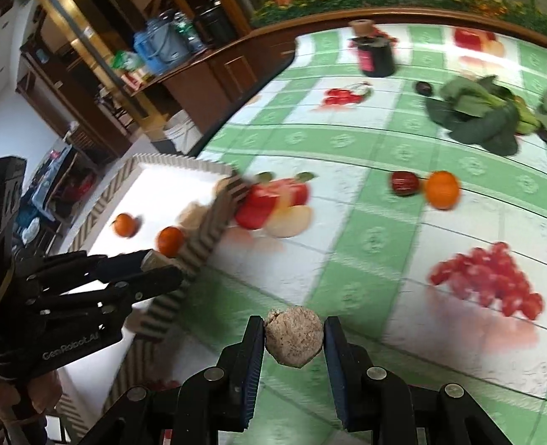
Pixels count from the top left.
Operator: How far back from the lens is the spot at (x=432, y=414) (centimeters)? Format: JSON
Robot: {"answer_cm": 5.1}
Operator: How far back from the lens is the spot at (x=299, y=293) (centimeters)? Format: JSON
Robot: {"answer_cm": 18.3}
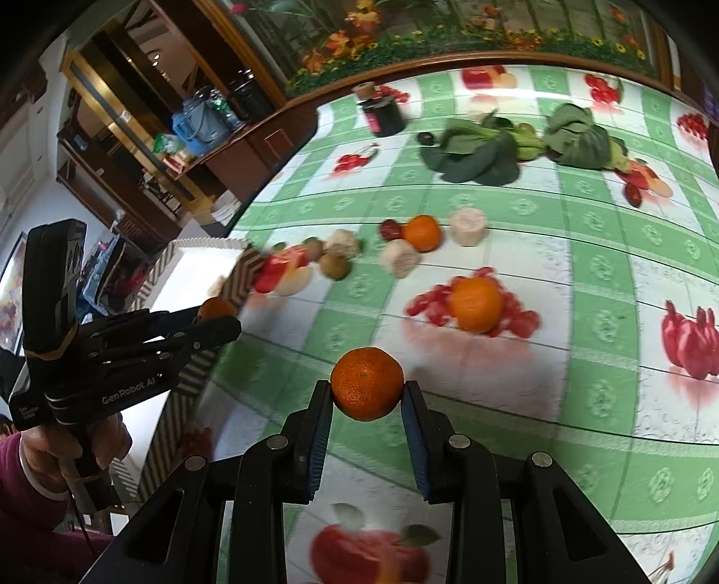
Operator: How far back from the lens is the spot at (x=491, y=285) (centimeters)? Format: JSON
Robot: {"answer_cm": 15.3}
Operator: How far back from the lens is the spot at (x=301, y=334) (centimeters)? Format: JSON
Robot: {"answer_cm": 23.2}
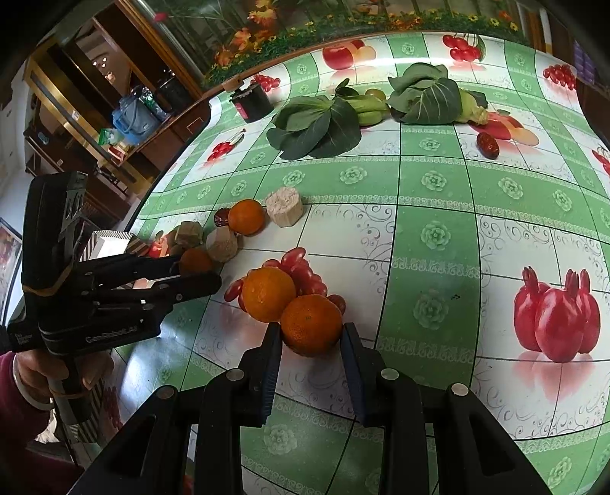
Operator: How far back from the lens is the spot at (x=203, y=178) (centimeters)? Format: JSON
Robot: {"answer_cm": 29.9}
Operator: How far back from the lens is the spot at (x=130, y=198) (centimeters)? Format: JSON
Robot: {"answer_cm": 301.0}
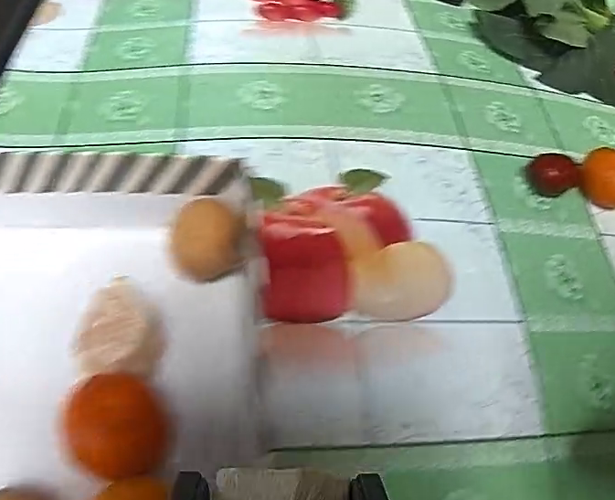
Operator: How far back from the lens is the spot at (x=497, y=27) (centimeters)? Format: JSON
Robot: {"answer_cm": 32.6}
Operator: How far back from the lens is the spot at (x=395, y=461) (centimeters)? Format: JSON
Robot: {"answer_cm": 17.4}
